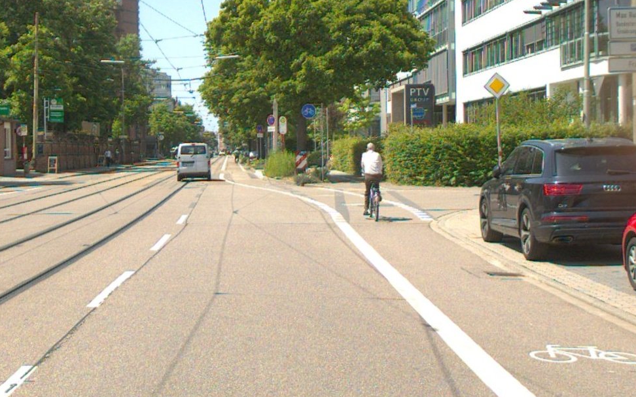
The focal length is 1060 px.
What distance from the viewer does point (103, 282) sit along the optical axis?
40.3ft

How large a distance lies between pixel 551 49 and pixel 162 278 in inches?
1564

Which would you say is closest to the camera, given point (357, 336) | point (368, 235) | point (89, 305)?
point (357, 336)

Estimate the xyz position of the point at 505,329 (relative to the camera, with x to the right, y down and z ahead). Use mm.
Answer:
(1677, 1122, 9770)

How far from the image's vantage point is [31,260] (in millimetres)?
14563

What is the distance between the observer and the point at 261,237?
19.1 metres

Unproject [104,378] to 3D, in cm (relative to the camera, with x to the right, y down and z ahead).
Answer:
(-144, 115, 707)

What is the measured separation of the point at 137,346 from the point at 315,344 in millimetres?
1447

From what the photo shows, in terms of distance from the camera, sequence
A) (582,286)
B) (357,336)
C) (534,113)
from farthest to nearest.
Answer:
(534,113) > (582,286) > (357,336)

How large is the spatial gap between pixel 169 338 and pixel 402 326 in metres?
2.27

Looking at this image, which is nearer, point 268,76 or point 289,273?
point 289,273

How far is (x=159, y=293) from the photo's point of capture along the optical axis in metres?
11.2

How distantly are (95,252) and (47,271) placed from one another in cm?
217

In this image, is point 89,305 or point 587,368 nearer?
point 587,368

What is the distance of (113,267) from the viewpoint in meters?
13.8

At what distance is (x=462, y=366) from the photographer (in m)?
7.98

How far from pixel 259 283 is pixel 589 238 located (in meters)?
5.16

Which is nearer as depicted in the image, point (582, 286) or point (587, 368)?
point (587, 368)

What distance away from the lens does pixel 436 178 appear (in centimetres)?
3907

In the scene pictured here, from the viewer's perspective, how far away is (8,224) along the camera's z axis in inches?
862

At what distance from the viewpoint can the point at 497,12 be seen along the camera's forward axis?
58.9 metres

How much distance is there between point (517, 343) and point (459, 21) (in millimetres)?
61010

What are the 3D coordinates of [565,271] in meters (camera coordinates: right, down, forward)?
(3.26, 0.91, 14.41)
